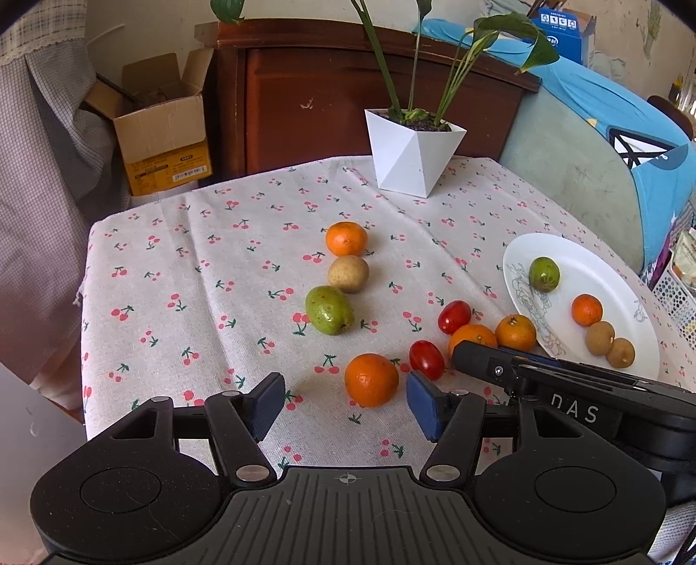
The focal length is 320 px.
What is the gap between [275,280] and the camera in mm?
232

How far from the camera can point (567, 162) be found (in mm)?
406

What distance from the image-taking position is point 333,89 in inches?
11.63

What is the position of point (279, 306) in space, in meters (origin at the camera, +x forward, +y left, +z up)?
(0.215, 0.048, -0.004)

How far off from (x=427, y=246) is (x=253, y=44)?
24.7cm

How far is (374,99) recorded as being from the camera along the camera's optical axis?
1.074ft

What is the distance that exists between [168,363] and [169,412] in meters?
0.102

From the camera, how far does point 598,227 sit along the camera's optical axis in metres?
0.394

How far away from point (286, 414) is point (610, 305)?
0.332 metres

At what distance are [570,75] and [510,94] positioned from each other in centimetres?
11.8

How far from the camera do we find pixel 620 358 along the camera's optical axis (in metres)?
0.198

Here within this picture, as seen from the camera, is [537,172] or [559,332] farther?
[537,172]

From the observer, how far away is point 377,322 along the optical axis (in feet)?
0.721

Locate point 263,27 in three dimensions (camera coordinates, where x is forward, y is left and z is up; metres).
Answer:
(0.203, 0.076, 0.241)

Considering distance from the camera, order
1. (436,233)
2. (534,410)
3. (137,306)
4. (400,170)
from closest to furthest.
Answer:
(534,410), (137,306), (436,233), (400,170)

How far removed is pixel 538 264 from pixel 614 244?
0.281m

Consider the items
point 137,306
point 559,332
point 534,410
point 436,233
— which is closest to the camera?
point 534,410

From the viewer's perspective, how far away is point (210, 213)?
0.274 m

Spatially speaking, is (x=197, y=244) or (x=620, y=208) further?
(x=620, y=208)

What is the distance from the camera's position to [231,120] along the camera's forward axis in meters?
0.298

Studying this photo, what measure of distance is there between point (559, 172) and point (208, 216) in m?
0.518

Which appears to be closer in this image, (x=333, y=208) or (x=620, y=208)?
(x=333, y=208)

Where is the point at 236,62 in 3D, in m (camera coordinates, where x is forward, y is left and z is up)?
(0.236, 0.108, 0.227)
